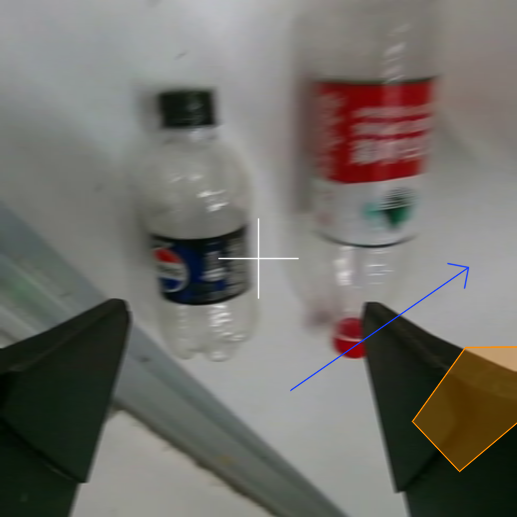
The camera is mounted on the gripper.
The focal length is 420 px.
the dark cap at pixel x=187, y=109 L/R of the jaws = left
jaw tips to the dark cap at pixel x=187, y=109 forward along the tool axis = 12.4 centimeters
